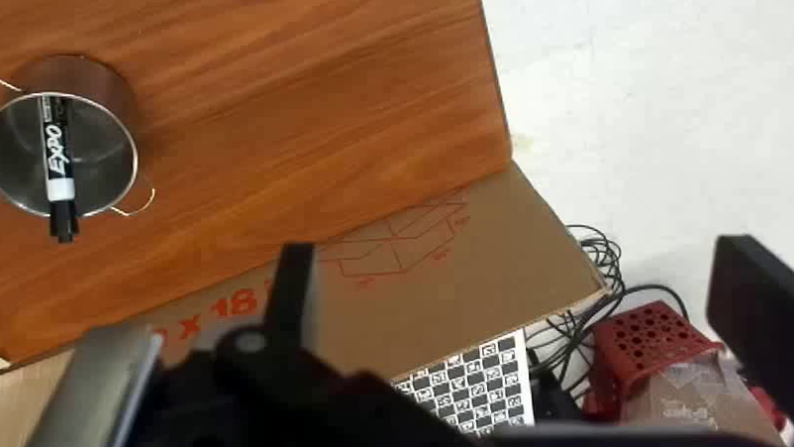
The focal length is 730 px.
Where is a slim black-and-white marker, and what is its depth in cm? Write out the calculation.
Location: (54, 104)
Endpoints: (53, 96), (64, 241)
Apparent size = sqrt((64 - 53)^2 + (241 - 96)^2) = 145 px
Physical size: about 9.4 cm
Depth = focal length * physical size / apparent size = 730 * 9.4 / 145 = 47.3 cm
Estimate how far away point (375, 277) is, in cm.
58.5
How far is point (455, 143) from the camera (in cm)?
61.2
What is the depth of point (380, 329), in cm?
54.2
